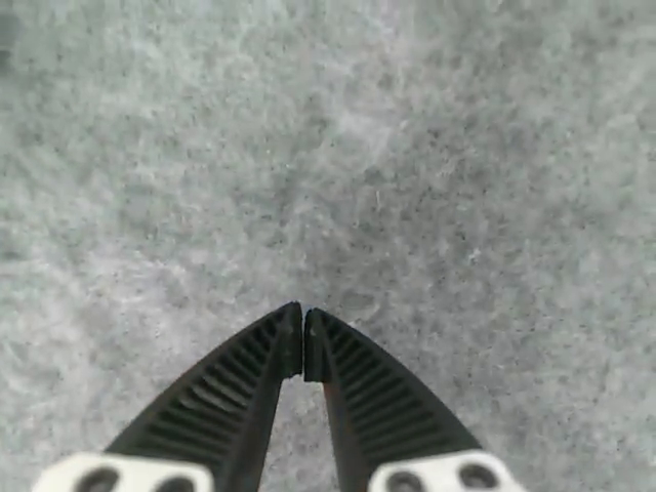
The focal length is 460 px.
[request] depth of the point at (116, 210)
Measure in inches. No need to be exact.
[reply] The camera sees the point at (116, 210) at a depth of 5in.
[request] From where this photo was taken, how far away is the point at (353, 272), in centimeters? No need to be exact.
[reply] From where the picture was taken, the point at (353, 272) is about 14cm away.
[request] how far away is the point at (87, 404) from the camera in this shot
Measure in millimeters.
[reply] The estimated depth of the point at (87, 404) from the camera is 136mm.
